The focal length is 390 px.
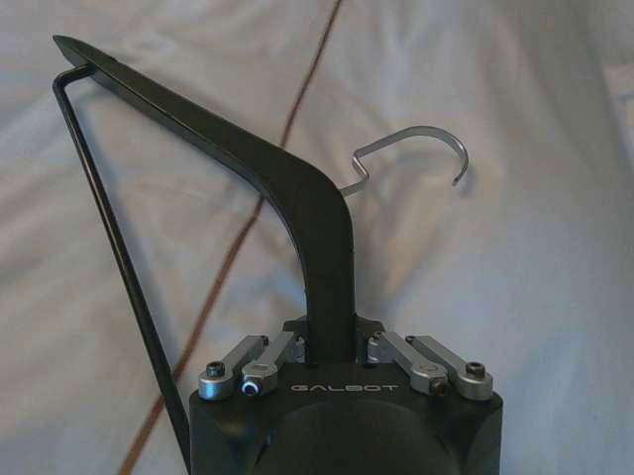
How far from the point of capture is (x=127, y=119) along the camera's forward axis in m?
0.295

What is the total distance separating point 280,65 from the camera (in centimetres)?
30.9

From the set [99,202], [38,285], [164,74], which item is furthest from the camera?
[164,74]

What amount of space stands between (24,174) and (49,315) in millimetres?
101

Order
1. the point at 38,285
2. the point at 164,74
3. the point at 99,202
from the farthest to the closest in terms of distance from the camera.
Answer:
the point at 164,74 → the point at 99,202 → the point at 38,285

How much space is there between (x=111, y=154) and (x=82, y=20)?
112 millimetres

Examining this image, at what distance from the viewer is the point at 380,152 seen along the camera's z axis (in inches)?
11.97

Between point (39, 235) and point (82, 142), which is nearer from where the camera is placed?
point (39, 235)

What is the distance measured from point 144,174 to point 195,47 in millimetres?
115

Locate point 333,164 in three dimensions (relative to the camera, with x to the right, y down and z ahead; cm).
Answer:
(1.6, -5.7, 29.6)

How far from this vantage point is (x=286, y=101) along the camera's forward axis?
0.960 ft

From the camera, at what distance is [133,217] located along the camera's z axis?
0.271m

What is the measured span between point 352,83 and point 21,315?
0.270m

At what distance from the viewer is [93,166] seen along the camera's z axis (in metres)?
0.272

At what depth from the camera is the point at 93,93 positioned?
0.987ft

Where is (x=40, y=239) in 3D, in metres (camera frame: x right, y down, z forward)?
(-0.155, 0.000, 0.219)

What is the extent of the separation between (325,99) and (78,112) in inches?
7.43

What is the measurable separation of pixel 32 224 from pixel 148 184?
0.261ft

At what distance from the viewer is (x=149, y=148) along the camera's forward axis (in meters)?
0.288

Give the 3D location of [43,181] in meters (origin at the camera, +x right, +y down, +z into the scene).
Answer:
(-0.167, -0.036, 0.238)

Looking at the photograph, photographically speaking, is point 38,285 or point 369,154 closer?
point 38,285

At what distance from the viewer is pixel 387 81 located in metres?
0.322

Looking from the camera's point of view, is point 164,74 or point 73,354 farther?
point 164,74
